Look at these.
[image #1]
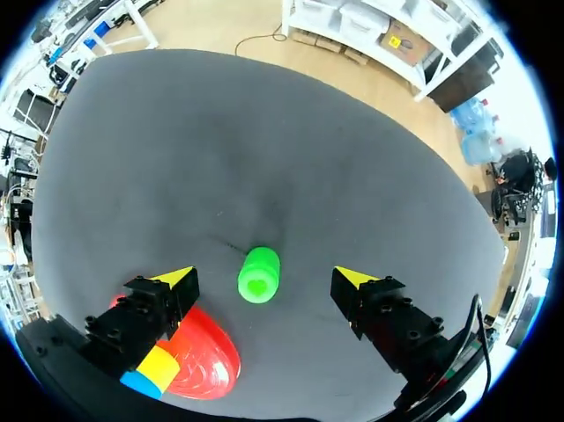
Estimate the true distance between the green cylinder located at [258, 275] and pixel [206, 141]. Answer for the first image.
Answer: 123 millimeters
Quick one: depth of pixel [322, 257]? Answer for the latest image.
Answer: 149 millimeters
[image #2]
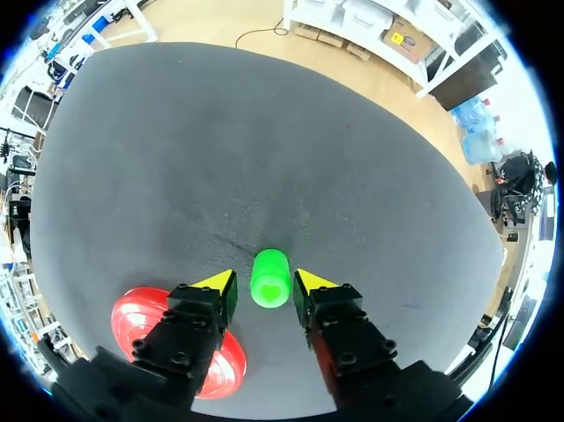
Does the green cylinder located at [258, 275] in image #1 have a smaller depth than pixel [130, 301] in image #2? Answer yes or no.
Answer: yes
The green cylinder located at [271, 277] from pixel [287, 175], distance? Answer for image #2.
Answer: 82 millimeters
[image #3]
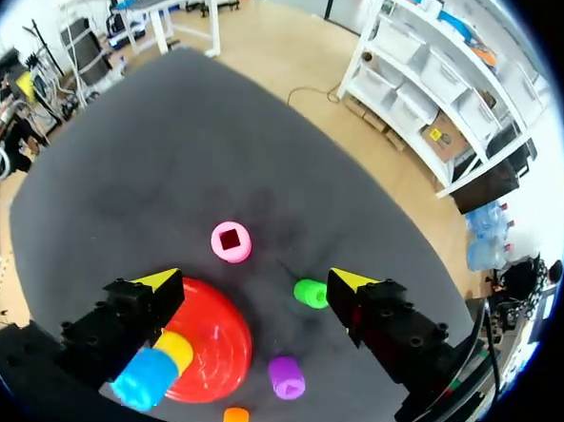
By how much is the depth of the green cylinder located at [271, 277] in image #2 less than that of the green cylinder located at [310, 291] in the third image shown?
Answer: 76 millimeters
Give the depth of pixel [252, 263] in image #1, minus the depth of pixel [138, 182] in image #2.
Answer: -37 millimeters
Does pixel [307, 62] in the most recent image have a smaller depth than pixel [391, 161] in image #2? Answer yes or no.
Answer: no
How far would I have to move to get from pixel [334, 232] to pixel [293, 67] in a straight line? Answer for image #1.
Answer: 1157 millimeters
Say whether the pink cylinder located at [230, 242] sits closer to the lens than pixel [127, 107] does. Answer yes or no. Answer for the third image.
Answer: yes
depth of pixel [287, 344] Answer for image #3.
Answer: 197 millimeters
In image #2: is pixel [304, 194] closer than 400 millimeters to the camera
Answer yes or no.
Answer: yes
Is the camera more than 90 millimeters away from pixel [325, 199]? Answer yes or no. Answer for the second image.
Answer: yes
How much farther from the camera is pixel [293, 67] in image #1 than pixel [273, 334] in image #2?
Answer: 760 millimeters
